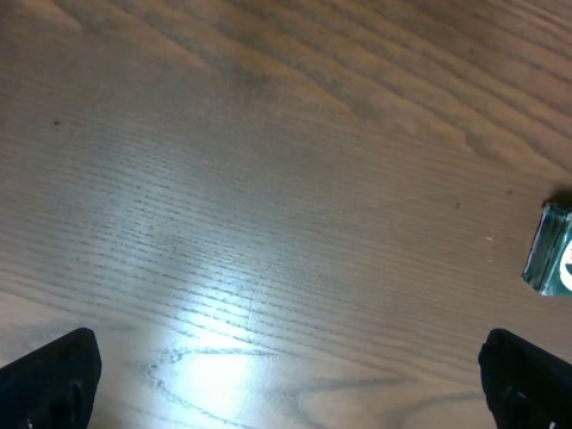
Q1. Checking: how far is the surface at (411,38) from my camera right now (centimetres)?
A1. approximately 23.4 centimetres

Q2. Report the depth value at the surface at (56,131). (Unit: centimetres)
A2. approximately 23.1 centimetres

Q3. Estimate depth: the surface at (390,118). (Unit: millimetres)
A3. approximately 247 millimetres

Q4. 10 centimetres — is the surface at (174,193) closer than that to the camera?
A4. no

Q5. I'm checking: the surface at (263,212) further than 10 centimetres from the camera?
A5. yes

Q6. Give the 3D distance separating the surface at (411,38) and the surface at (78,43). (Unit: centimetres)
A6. approximately 19.5 centimetres

